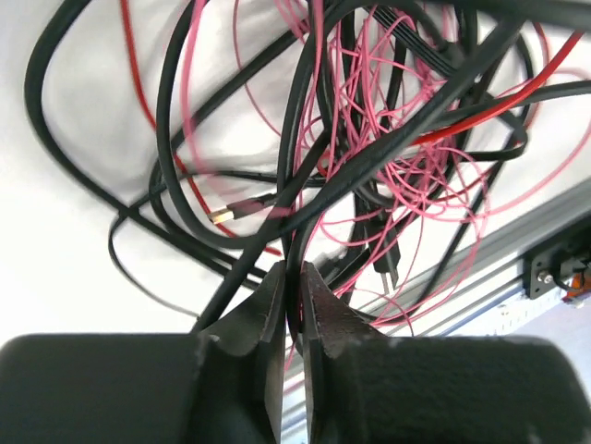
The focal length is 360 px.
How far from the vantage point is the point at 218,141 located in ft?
0.69

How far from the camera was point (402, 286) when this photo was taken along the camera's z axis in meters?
0.32

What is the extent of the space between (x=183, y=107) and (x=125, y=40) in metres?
0.04

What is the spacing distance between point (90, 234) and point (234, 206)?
86 millimetres

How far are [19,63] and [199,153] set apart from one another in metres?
0.09

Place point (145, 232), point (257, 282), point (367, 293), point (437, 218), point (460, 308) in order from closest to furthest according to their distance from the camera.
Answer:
1. point (257, 282)
2. point (145, 232)
3. point (437, 218)
4. point (367, 293)
5. point (460, 308)

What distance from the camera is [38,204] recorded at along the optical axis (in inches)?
7.83

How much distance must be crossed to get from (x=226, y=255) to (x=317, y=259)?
0.07 meters

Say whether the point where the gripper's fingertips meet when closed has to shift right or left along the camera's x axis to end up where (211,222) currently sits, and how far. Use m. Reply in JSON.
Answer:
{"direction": "left", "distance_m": 0.048}

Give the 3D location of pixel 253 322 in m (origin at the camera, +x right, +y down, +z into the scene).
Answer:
(-0.008, 0.021, 0.086)

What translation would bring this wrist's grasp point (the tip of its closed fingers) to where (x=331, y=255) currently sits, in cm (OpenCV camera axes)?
(3.5, 0.1, 12.9)

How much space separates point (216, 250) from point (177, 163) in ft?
0.20

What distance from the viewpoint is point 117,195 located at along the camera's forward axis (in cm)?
20.9

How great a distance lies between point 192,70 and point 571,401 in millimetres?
203

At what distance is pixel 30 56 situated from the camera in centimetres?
16.7

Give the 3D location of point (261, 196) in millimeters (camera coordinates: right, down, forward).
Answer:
(-17, -24, 236)

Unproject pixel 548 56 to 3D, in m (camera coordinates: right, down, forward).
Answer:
(0.187, -0.125, 0.248)

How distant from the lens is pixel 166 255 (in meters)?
0.24

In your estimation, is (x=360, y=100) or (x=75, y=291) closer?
(x=360, y=100)

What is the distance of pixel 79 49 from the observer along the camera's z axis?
17.1 cm

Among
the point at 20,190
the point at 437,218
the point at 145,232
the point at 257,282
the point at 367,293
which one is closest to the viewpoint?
the point at 257,282

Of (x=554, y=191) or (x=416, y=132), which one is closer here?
(x=416, y=132)

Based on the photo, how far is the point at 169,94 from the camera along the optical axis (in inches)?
6.94

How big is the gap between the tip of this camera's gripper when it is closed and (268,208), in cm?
9.8

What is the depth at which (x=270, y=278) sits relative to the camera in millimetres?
120

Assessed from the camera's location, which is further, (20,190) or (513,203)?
(513,203)

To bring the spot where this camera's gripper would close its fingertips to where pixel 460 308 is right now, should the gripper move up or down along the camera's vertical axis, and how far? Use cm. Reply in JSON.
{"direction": "down", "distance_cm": 6.1}
